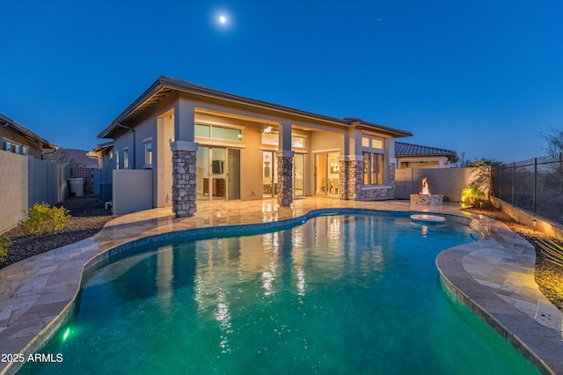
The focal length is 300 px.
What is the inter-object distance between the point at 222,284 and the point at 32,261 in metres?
3.03

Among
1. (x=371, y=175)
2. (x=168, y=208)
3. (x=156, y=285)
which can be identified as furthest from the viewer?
(x=371, y=175)

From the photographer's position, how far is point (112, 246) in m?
5.61

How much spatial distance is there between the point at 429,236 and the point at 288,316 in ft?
18.0

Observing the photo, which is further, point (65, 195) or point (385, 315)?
point (65, 195)

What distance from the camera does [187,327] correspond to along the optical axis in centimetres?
327

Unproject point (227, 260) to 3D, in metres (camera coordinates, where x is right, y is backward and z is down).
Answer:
(-1.02, -5.63, 1.37)

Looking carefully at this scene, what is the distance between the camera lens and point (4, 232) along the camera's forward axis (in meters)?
6.48

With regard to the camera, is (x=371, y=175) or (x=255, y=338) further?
(x=371, y=175)

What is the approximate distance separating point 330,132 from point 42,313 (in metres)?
13.6

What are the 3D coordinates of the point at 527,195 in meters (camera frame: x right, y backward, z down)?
(6.68, -8.09, 0.23)

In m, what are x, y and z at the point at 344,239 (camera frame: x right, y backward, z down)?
(1.52, -7.20, 1.27)

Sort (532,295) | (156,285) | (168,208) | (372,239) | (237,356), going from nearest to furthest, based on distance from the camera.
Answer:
(237,356)
(532,295)
(156,285)
(372,239)
(168,208)

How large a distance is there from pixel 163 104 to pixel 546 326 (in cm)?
1048

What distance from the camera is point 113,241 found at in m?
5.94

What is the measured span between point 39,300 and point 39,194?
8.85 m

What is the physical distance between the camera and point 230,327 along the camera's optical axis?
3268 millimetres

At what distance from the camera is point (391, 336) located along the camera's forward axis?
3.12 metres

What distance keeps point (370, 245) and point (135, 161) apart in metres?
11.2

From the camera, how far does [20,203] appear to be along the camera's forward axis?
7.75 meters

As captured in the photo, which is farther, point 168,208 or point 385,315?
point 168,208

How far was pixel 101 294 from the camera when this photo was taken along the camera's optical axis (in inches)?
161

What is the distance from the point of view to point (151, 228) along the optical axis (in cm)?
730
